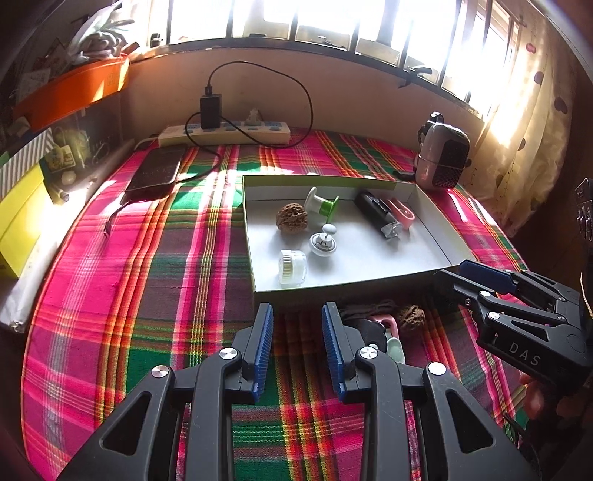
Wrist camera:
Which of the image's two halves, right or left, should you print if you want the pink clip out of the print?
left
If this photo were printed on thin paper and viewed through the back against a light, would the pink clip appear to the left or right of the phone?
left
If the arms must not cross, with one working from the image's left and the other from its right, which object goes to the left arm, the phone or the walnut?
the phone
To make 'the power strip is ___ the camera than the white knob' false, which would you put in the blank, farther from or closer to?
closer to
